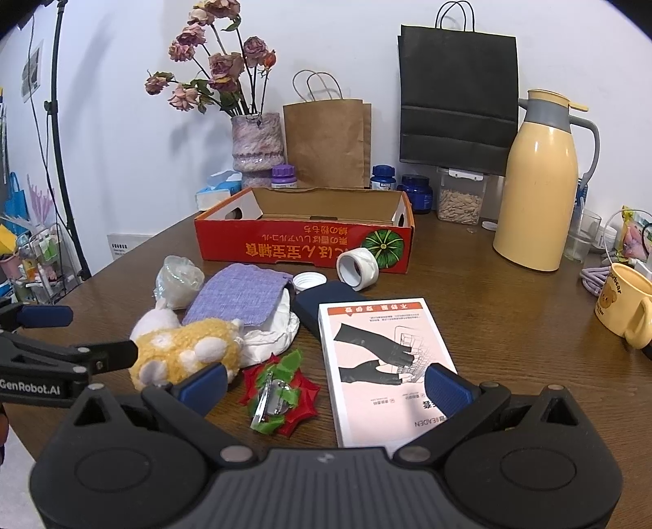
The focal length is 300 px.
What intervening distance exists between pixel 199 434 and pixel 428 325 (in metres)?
0.21

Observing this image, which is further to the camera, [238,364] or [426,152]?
[426,152]

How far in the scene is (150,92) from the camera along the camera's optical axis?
1.867ft

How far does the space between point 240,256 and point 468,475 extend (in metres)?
0.44

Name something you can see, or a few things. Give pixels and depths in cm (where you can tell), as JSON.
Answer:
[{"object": "cup", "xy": [622, 303]}, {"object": "white box", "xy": [383, 358], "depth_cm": 21.6}]

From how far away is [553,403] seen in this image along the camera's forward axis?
0.227 feet

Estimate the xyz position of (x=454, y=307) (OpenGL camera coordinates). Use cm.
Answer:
(15.8, -1.7, -35.0)

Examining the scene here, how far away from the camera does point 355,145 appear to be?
2.089ft

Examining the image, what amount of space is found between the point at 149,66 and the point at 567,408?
123.0 centimetres

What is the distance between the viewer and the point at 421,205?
2.155 ft

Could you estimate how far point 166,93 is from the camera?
73.0 centimetres

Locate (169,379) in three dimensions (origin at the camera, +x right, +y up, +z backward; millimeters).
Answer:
(-121, -66, -203)

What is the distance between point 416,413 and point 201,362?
160mm

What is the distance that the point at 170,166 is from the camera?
0.87 m

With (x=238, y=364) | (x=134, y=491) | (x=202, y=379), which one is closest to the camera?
(x=134, y=491)

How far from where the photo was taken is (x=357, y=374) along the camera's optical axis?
0.21 m

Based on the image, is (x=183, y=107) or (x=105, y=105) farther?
(x=105, y=105)

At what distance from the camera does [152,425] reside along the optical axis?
7.4 cm
